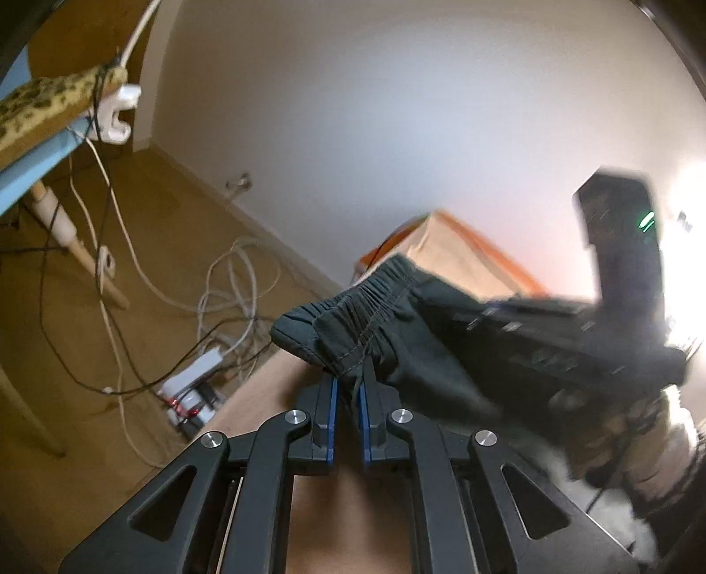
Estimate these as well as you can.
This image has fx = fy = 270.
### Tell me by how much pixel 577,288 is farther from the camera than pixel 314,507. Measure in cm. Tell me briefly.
Around 28.2 cm, I think.

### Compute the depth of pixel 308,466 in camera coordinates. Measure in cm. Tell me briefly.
The depth is 6.6 cm.

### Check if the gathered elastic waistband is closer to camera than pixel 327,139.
Yes.

